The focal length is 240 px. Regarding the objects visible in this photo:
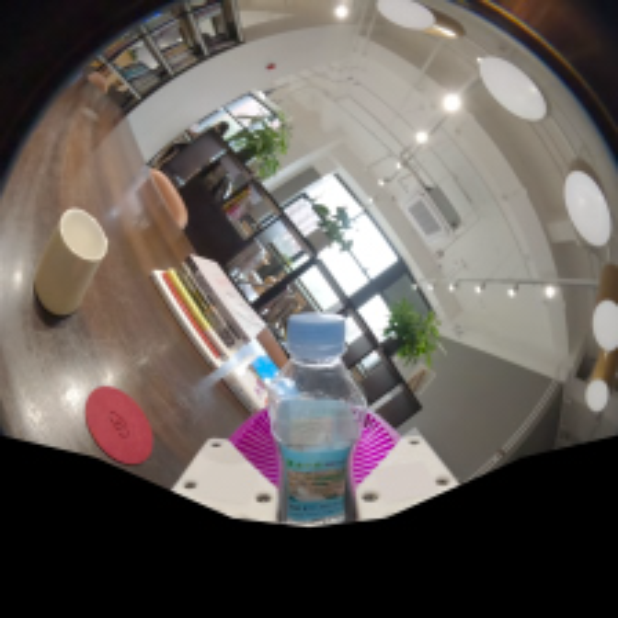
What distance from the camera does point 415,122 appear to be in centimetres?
284.9

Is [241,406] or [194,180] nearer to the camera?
[241,406]

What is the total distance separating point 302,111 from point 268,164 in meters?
5.40

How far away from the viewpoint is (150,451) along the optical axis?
0.585 feet

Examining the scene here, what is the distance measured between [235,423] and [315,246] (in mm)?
1537

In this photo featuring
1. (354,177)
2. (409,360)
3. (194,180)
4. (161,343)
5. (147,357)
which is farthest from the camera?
(354,177)

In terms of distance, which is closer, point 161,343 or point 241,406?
point 161,343

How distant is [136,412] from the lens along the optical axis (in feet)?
0.65

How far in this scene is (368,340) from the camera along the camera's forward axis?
1.81m

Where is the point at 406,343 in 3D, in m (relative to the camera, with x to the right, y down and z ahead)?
(0.787, 0.285, 1.834)

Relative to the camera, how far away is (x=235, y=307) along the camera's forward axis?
21.92 inches

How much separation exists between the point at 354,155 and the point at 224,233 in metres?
5.72

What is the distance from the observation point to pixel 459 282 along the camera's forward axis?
3455 millimetres

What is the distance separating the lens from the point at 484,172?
2.38 m

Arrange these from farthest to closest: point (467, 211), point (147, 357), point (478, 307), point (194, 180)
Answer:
1. point (478, 307)
2. point (467, 211)
3. point (194, 180)
4. point (147, 357)

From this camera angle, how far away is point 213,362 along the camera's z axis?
0.43m

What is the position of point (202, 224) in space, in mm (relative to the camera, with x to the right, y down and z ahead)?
(-780, -609, 1566)

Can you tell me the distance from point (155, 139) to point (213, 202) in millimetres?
1784

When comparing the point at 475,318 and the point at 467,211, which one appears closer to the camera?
the point at 467,211

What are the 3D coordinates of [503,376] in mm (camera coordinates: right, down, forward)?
(3273, 1154, 2927)

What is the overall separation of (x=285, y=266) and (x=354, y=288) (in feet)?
6.38

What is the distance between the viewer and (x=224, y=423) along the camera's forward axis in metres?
0.35

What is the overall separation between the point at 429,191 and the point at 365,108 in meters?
2.55
